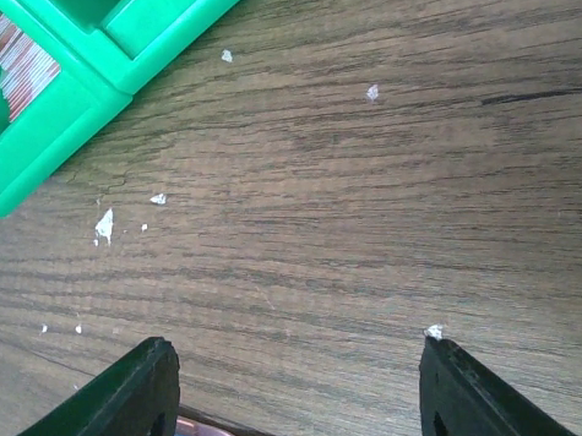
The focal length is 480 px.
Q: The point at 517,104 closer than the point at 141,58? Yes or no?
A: Yes
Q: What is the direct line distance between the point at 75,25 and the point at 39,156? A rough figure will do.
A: 3 inches
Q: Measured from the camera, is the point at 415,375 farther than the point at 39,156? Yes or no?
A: No
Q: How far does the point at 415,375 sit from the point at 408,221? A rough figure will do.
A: 2 inches
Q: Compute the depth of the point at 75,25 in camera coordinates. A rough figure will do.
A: 7 inches
